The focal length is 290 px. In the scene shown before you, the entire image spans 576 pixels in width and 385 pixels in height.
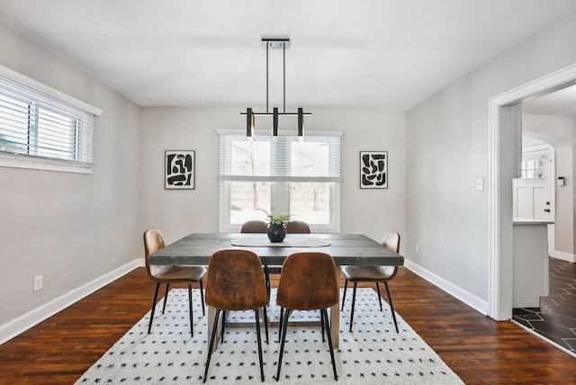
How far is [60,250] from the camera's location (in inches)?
113

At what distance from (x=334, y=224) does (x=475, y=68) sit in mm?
2658

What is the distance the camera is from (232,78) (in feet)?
11.0

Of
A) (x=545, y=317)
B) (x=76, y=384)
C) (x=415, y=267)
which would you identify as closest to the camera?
(x=76, y=384)

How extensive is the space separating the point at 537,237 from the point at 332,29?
2831 mm

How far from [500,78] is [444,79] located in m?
0.70

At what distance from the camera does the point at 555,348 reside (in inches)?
86.4

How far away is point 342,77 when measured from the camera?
3.32 m

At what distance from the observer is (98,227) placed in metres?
3.46

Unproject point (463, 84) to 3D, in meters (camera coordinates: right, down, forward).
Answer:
(1.97, -1.22, 3.24)

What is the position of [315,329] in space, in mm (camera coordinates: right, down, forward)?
(238, 1191, 2504)

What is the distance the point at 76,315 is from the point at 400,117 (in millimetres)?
4887

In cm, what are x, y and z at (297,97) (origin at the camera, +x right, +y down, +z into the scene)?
(13, -132, 402)

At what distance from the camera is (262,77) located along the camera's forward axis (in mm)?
3328

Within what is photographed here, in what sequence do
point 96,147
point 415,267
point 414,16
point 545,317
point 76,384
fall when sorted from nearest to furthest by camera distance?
point 76,384 → point 414,16 → point 545,317 → point 96,147 → point 415,267

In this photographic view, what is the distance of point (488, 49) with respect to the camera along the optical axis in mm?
2627

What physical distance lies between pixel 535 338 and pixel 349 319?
148cm

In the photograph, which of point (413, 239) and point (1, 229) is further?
point (413, 239)

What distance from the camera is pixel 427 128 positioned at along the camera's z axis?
3.99 m

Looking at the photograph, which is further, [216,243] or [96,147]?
[96,147]

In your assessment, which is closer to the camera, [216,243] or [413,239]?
[216,243]

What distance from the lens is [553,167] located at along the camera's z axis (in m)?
5.10

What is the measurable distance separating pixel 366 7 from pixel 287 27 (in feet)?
2.06
